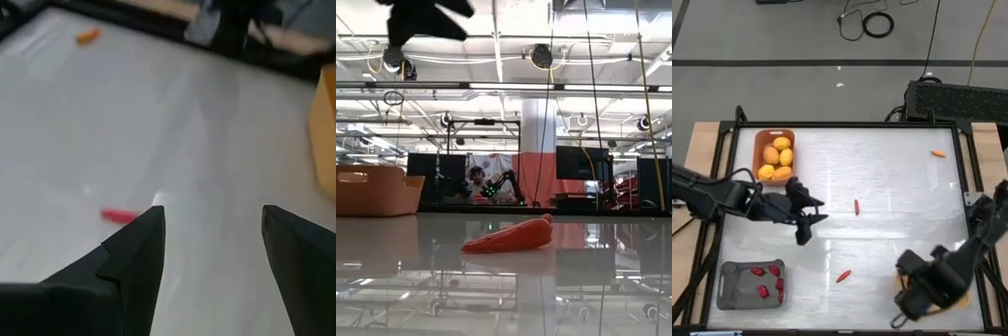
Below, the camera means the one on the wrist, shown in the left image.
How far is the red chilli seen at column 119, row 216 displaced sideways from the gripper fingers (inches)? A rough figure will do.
left: 3 inches
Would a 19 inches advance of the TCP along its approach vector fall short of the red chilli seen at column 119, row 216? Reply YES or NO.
NO
